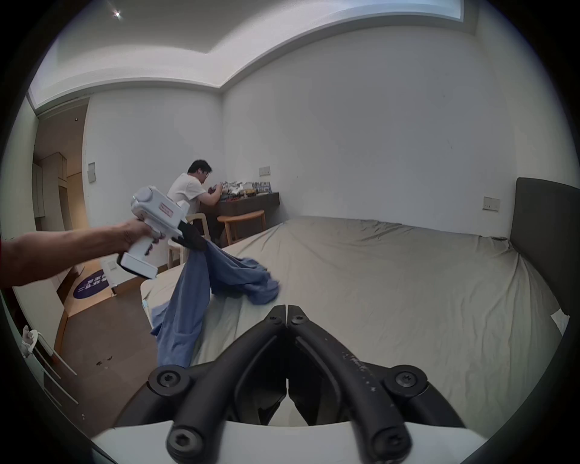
What distance separates the spot at column 233, row 247 from the camera? Report lengths in metres. Digits only. Answer: 1.03
What's the camera depth reading for the spot at column 356, row 325? Report lengths in metres. Digits only. Answer: 0.40
distance from camera to the spot at column 166, row 192? Report lengths in metres. Digits only. Answer: 1.60
How far back from the lens is the spot at column 391, row 344? Report lengths in metres. Digits only. Answer: 0.32
How much distance separates the camera from the spot at column 196, row 155? Report lengths in metres. Digits only. Answer: 1.82
